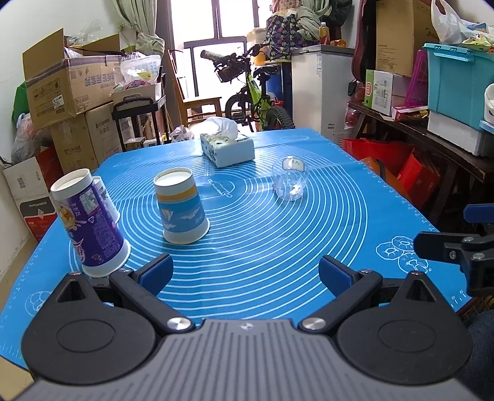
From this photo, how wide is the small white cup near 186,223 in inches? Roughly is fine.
2
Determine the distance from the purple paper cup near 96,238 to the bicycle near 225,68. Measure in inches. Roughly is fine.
60
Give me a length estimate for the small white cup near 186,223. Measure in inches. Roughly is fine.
4
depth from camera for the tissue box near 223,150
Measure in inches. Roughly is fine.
19
